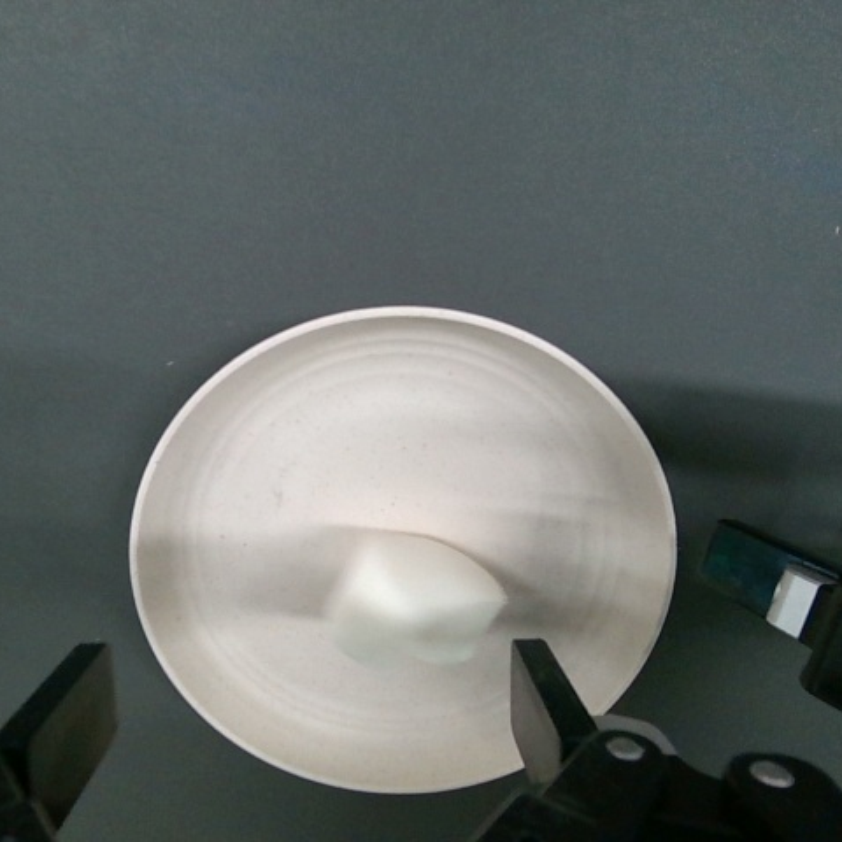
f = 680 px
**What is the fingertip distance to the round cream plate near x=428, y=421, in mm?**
~116 mm

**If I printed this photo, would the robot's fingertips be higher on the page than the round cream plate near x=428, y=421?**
no

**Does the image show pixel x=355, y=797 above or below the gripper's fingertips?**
below

